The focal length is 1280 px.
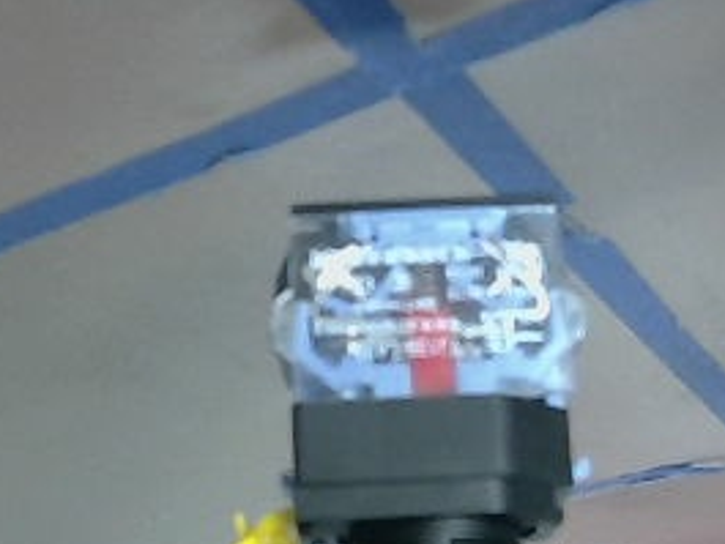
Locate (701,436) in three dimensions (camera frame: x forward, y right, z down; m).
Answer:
(0.359, 0.095, 0.046)

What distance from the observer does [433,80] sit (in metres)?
0.179

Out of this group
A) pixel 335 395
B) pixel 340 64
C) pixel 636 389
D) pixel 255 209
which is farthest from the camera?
pixel 636 389

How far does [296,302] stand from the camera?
0.146 m

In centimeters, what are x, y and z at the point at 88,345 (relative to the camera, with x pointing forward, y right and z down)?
(24.8, -5.3, 1.4)

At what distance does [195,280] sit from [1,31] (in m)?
0.077

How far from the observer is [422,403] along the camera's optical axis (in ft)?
0.462

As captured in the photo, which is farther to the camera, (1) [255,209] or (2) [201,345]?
(2) [201,345]

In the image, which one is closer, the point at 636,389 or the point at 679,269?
the point at 679,269

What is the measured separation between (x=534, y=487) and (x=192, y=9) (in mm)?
71

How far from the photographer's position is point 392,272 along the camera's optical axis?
14.7 centimetres

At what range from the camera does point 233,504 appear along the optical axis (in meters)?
0.363

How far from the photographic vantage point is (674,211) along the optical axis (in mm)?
226

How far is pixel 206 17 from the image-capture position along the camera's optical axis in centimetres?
16.0

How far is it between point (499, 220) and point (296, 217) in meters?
0.024

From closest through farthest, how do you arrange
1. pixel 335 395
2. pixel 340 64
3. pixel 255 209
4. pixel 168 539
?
pixel 335 395 < pixel 340 64 < pixel 255 209 < pixel 168 539

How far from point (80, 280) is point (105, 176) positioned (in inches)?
1.40

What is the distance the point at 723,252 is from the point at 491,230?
110 millimetres

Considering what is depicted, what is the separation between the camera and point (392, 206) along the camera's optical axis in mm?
152

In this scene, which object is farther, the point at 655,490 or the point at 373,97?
the point at 655,490

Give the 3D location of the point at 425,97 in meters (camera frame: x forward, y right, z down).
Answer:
(0.182, 0.009, -0.025)

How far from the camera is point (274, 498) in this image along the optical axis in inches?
14.31

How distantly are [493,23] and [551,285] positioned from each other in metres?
0.040
